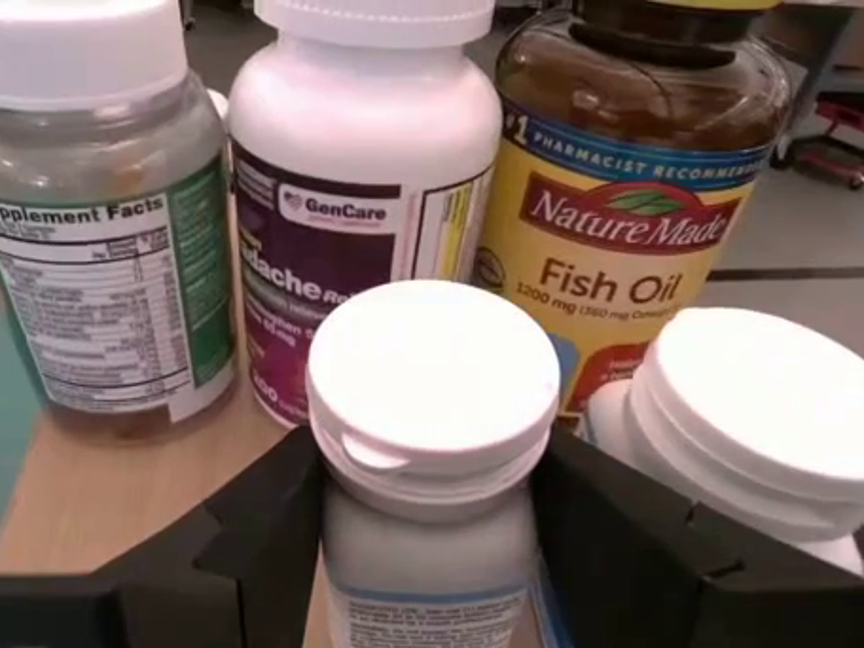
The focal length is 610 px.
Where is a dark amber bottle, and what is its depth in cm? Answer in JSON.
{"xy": [645, 88], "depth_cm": 13.8}
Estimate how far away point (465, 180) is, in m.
0.139
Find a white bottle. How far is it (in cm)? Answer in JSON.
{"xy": [366, 116], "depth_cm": 12.5}
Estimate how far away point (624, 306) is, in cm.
16.9
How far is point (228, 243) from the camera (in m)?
0.169
